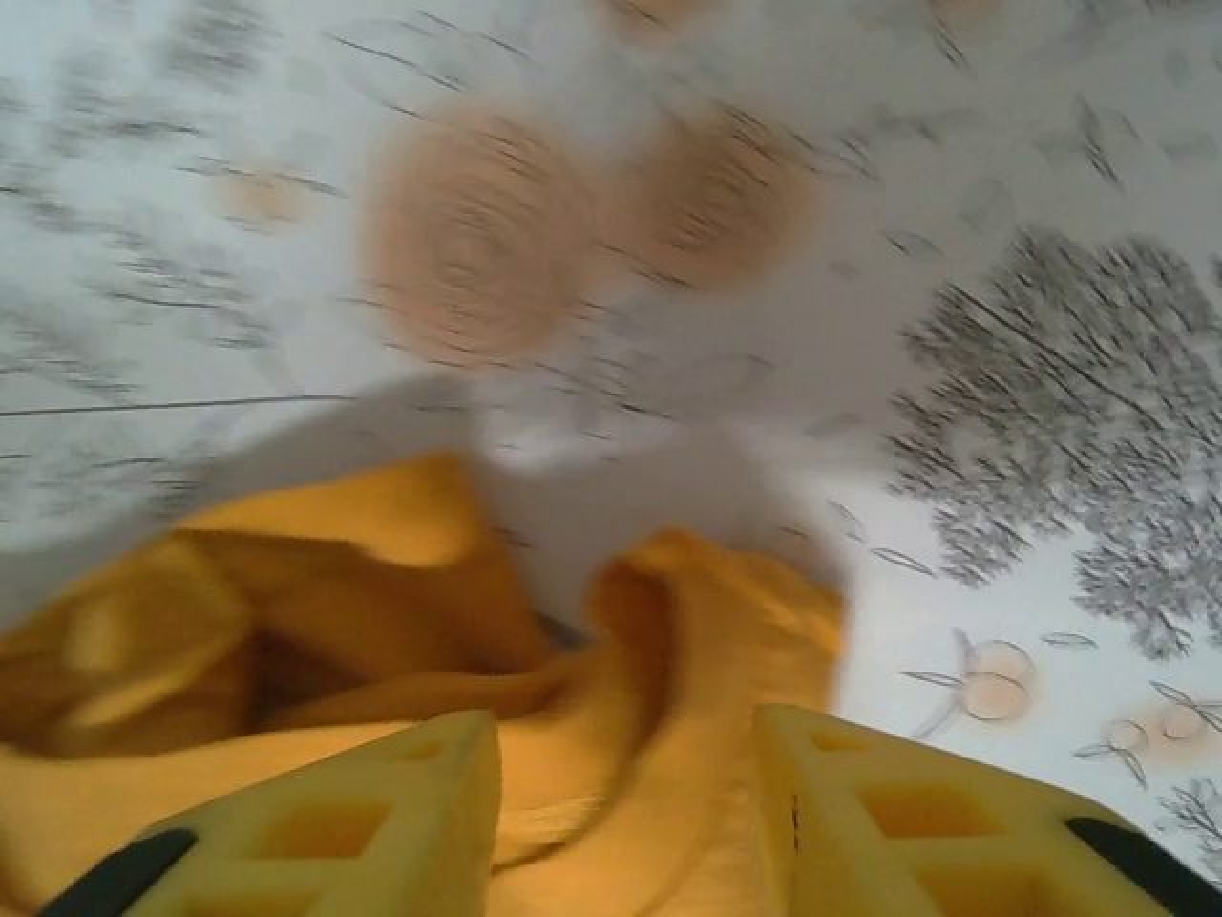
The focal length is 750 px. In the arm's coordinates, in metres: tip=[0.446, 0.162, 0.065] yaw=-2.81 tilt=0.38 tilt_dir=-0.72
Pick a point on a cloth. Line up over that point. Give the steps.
Cloth: pixel (302, 621)
Spot straight below the gripper: (649, 679)
Offset right in the picture ≈ -0.063 m
Offset up in the picture ≈ 0.003 m
Picture right, in the arm's axes = (cos(yaw), sin(yaw)) = (cos(-2.81), sin(-2.81)) = (-0.946, -0.326)
Picture up, in the arm's axes = (-sin(yaw), cos(yaw)) = (0.326, -0.946)
Move = offset right * picture right + offset up * picture up = -0.063 * (-0.946, -0.326) + 0.003 * (0.326, -0.946) = (0.061, 0.018) m
New position = tip + move = (0.446, 0.162) + (0.061, 0.018) = (0.507, 0.180) m
Distance to move = sqrt(0.061^2 + 0.018^2) = 0.064 m
Lined up before the move (within 0.02 m)? 0.064 >= 0.02, so no
